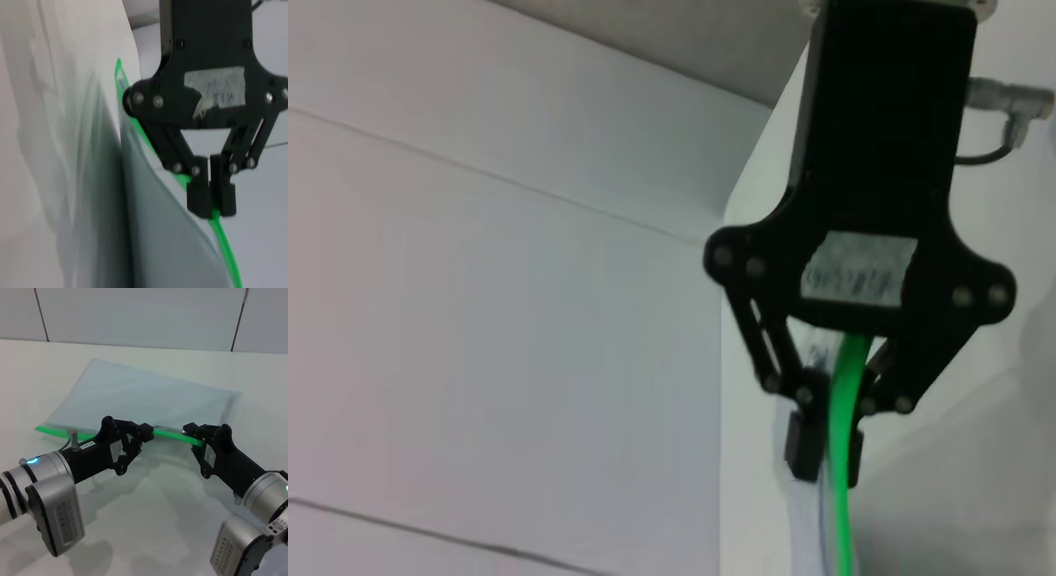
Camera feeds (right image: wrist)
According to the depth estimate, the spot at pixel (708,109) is 1073 millimeters from the camera.
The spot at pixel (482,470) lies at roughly 553 millimeters from the camera.
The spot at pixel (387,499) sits 514 millimeters from the camera.
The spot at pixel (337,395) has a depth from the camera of 559 millimeters.
